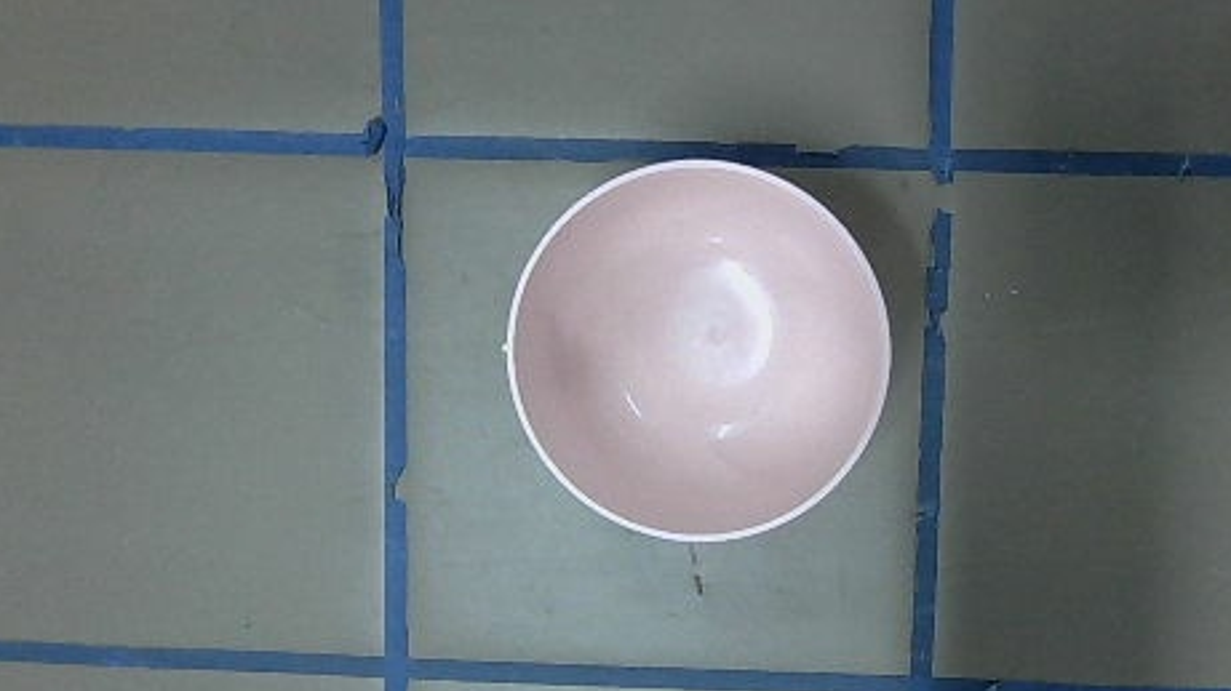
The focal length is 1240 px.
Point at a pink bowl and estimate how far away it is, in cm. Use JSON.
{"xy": [698, 337], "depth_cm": 53.8}
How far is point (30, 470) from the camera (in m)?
0.563
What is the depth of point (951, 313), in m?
0.543
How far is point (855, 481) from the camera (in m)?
0.552
